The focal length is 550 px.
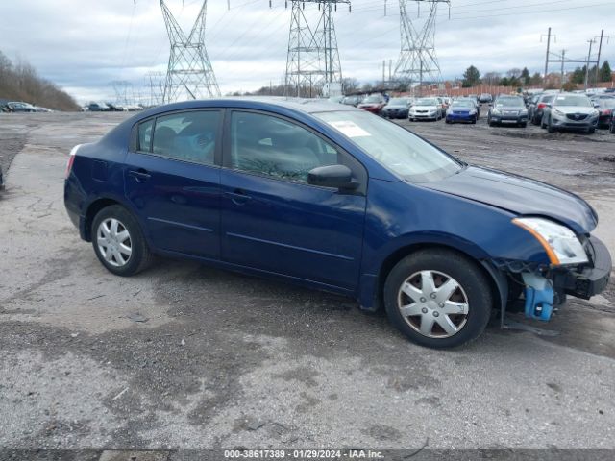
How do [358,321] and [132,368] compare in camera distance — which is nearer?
[132,368]

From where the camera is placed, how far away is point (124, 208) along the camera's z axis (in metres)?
4.93

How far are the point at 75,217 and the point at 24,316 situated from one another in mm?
1319

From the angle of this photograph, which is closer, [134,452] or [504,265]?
[134,452]

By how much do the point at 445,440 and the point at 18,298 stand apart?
3692 mm

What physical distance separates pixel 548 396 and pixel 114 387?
2.54 m

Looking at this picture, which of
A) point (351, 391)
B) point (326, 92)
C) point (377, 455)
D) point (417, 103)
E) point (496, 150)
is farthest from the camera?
point (326, 92)

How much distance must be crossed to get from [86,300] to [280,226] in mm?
1852

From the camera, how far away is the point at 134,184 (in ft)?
15.6

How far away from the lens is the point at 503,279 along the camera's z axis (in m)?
3.48

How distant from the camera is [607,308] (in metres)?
4.46

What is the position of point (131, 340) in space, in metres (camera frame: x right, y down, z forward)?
(-1.24, 0.77, 3.83)

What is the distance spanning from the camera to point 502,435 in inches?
111

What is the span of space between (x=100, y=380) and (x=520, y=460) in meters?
2.39

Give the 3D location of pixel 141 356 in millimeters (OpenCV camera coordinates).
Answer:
(-1089, 830, 3586)

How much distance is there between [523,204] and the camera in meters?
3.64

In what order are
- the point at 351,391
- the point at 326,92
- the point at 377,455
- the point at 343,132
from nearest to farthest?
the point at 377,455, the point at 351,391, the point at 343,132, the point at 326,92

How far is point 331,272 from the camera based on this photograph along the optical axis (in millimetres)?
3936

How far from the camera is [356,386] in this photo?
325cm

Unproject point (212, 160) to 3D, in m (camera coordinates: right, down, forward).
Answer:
(-0.76, -0.56, 4.38)

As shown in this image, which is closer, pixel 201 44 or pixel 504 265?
pixel 504 265

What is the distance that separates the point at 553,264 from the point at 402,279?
0.93 m

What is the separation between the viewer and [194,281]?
5000mm
